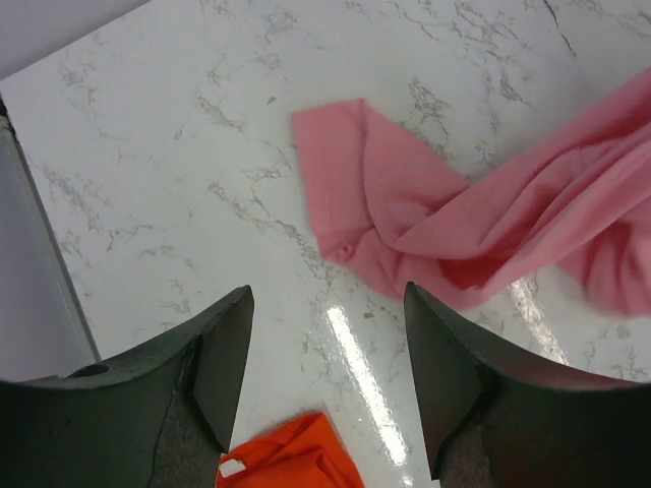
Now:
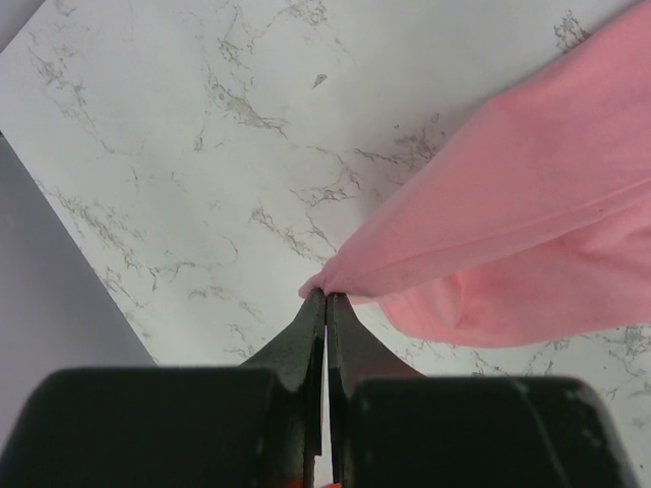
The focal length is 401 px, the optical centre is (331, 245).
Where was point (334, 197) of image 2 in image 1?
[272, 176]
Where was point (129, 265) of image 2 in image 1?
[91, 228]
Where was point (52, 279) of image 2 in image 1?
[7, 241]
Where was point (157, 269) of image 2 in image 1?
[116, 232]
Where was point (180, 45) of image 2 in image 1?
[180, 71]
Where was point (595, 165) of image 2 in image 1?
[434, 156]
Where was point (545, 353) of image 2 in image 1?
hidden
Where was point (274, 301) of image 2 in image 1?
[214, 257]
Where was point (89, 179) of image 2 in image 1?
[77, 156]
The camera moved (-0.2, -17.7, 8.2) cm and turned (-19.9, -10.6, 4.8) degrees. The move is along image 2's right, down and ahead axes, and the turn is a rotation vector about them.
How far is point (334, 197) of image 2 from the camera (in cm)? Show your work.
In image 1: (272, 176)
Lens distortion: small
Corrected for the turn = (272, 176) rotated by (19.9, 10.6, -4.8) degrees = (332, 21)
Disparity in y = 21 - 197 = -176 px
Pixels from centre = 21 - 245 = -224 px
Depth = (focal length * move down - pixels from centre * move ahead) / disparity = (401 * (-17.7) - (-224) * 8.2) / (-176) = (-7097.7 - (-1836.8)) / (-176) = -5260.9 / (-176) = 29.9 cm
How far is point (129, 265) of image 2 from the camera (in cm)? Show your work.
In image 1: (91, 228)
Lens distortion: small
Corrected for the turn = (91, 228) rotated by (19.9, 10.6, -4.8) degrees = (165, 106)
Disparity in y = 106 - 265 = -159 px
Pixels from centre = 106 - 245 = -139 px
Depth = (focal length * move down - pixels from centre * move ahead) / disparity = (401 * (-17.7) - (-139) * 8.2) / (-159) = (-7097.7 - (-1139.8)) / (-159) = -5957.9 / (-159) = 37.5 cm
